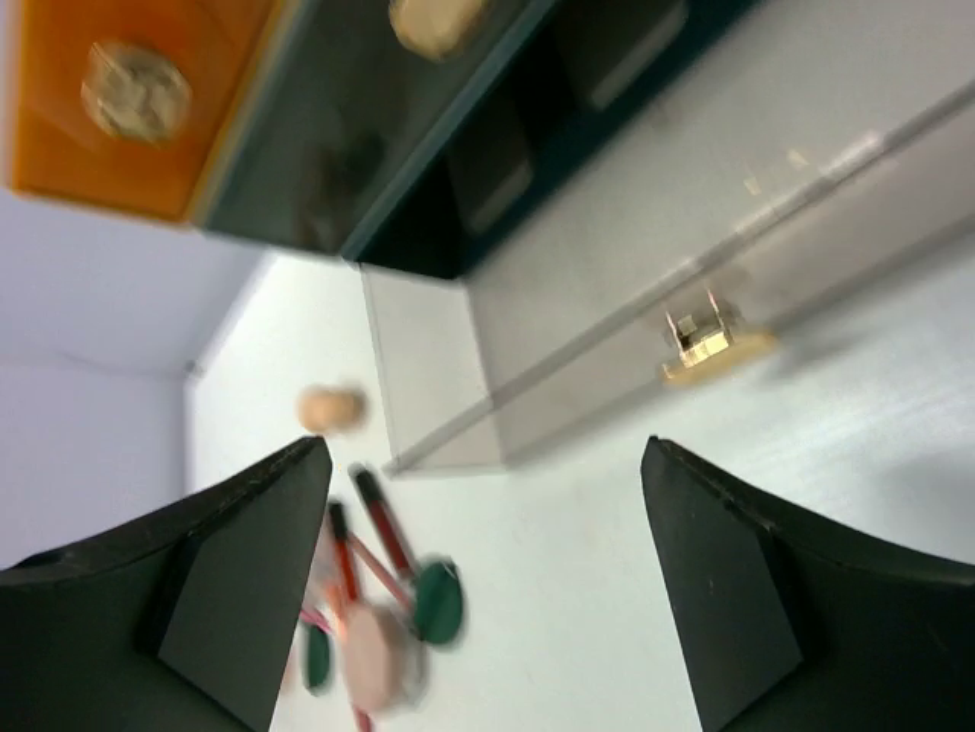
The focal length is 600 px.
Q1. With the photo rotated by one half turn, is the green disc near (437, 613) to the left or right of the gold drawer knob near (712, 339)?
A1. Right

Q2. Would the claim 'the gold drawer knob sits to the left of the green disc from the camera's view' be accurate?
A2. No

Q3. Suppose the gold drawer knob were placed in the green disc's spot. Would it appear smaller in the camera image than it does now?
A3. Yes

